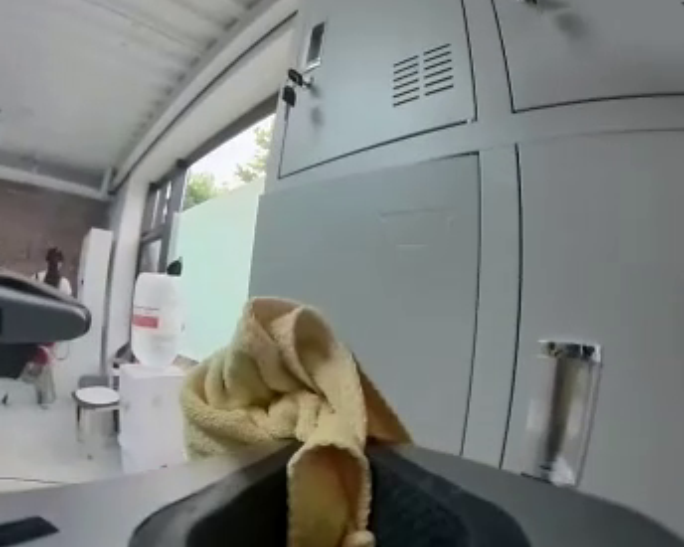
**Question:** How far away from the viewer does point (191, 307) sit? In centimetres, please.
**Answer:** Approx. 228.8 centimetres

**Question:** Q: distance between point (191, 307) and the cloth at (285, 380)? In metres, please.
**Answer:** Approx. 2.506 metres

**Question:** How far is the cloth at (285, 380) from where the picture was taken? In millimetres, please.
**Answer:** Approx. 106 millimetres

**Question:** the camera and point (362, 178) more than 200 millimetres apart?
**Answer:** Yep

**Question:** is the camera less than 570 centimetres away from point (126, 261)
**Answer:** Yep

